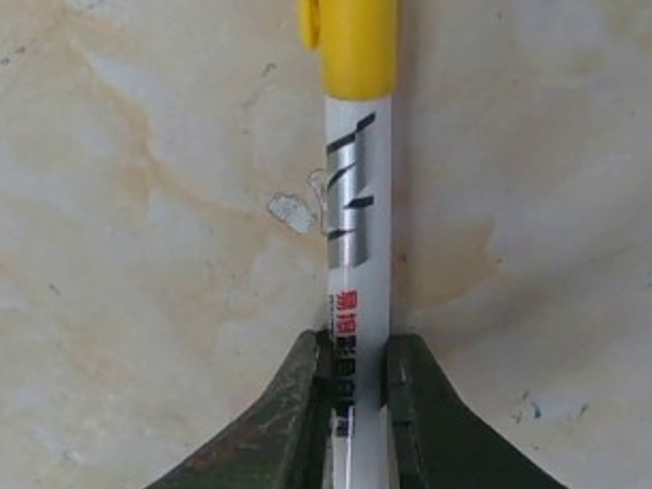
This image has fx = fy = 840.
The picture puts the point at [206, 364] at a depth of 15.7 cm.
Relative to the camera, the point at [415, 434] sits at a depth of 9.5 cm.
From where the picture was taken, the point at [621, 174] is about 13.3 cm away.
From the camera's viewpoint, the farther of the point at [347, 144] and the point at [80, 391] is the point at [80, 391].
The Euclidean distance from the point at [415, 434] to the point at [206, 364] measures 7.0 cm.
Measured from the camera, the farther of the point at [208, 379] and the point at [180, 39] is the point at [208, 379].
